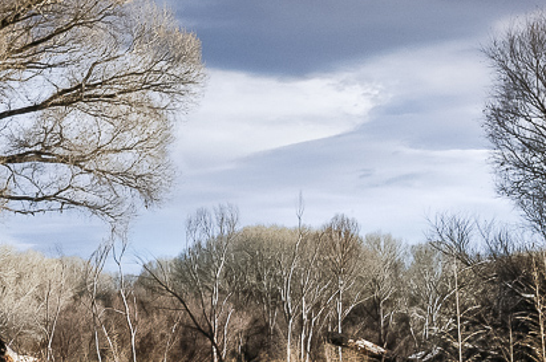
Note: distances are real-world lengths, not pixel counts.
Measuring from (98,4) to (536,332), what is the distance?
52.2 feet

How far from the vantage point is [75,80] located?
17.7 m

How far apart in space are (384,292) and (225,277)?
7.42 meters

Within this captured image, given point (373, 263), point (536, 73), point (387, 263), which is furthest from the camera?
point (373, 263)

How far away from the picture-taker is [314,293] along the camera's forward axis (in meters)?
19.5

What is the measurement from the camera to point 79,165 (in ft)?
56.2

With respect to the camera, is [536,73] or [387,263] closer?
[536,73]

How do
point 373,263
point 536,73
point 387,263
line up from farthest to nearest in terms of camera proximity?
point 373,263 > point 387,263 > point 536,73

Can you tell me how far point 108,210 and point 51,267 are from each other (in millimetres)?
15618

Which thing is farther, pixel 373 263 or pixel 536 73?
pixel 373 263

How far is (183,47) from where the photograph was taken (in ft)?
60.4

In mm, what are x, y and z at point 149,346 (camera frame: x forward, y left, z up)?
(21012, 3230, -4338)

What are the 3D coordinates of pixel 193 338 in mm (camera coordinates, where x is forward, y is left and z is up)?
(24328, 2406, -4751)

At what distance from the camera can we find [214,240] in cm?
3300

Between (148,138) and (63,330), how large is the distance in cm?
687

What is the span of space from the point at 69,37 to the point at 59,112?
69.6 inches

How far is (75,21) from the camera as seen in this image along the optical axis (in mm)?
17352

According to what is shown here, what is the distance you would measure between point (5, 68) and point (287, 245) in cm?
1674

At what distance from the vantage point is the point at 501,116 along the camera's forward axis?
23.4m

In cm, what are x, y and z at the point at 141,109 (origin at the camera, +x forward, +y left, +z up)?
(1785, 289, 156)

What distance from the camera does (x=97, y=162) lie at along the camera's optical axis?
1725 cm

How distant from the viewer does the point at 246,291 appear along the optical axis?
3082 centimetres
